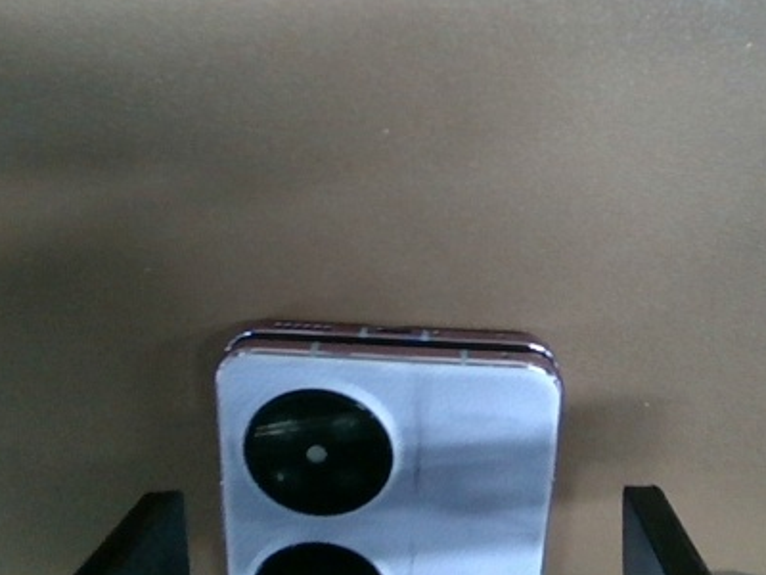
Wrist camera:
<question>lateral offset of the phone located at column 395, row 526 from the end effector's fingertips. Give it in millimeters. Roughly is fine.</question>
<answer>2 mm to the left.</answer>
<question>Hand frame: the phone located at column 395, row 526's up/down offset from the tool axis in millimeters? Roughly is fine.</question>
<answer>4 mm down.</answer>
